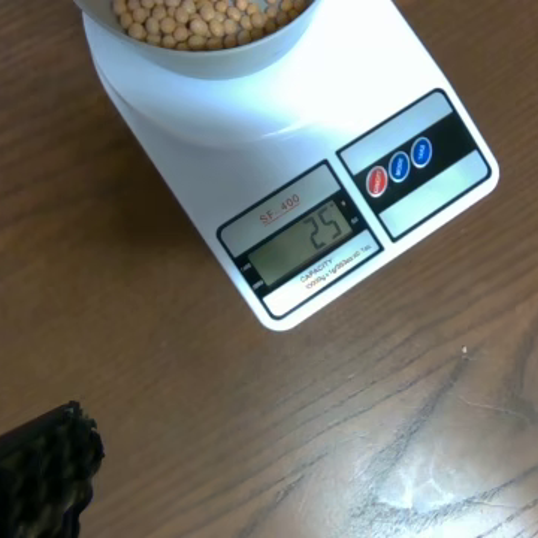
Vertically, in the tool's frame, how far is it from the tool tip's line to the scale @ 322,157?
0.6 inches up in the wrist view.

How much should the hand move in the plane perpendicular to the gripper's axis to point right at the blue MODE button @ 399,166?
Adjust 1.5 inches to the right and 0.3 inches up.

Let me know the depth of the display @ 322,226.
That's 9.8 inches.

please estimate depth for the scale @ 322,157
I'd say 9.7 inches.

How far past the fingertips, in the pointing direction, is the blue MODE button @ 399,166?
7.1 inches ahead.

